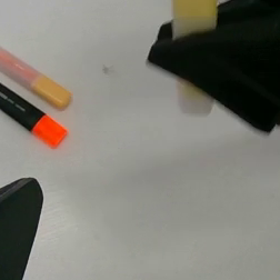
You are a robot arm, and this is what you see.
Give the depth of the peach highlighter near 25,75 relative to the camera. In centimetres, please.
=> It's roughly 52.5cm from the lens.
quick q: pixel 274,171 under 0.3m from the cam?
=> No.
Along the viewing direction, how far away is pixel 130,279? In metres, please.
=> I'd say 0.497m.
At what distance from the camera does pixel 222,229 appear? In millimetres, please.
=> About 541mm from the camera.
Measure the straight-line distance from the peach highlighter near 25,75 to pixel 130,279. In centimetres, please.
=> I'd say 26.7cm.
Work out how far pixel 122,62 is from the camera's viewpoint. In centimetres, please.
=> Depth: 57.5cm.
